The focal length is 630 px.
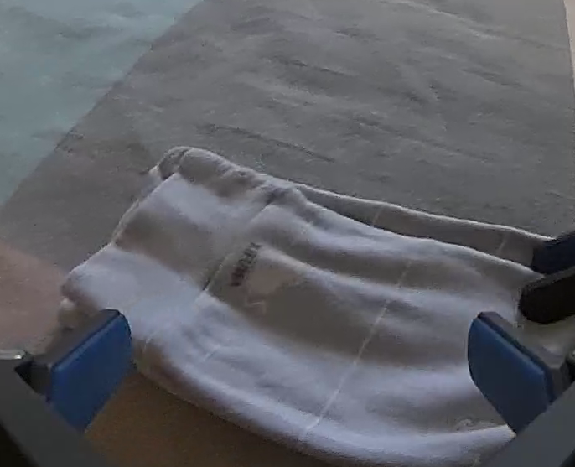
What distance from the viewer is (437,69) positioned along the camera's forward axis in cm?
33.9

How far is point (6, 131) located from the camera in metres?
0.280

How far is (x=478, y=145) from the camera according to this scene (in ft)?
0.974

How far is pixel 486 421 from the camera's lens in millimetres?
196

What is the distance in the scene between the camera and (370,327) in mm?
219

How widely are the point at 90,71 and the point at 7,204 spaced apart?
0.101 meters

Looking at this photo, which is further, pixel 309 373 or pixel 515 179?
pixel 515 179

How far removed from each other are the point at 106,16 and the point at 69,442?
1.090 feet

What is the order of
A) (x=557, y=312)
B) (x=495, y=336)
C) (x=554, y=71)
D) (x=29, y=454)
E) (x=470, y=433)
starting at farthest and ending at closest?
(x=554, y=71) > (x=557, y=312) > (x=470, y=433) > (x=495, y=336) > (x=29, y=454)

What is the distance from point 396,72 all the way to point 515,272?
0.146 meters

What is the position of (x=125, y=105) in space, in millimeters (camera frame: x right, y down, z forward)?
(-81, -63, 298)

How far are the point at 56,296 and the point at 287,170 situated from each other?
114 millimetres

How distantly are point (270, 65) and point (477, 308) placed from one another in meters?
0.177

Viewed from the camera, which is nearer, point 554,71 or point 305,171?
point 305,171

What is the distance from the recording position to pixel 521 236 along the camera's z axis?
0.823ft

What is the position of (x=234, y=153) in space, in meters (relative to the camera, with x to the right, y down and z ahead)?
(-0.024, -0.036, 0.279)

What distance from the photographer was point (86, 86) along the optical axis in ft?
1.006

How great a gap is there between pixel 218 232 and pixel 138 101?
0.338 ft

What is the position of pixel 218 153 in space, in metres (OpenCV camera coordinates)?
(-0.031, -0.036, 0.280)

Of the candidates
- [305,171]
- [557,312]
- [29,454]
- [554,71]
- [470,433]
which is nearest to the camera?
[29,454]

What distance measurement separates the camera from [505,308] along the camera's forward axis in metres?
0.228

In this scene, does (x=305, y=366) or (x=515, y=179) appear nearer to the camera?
(x=305, y=366)

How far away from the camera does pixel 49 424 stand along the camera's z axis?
0.257ft
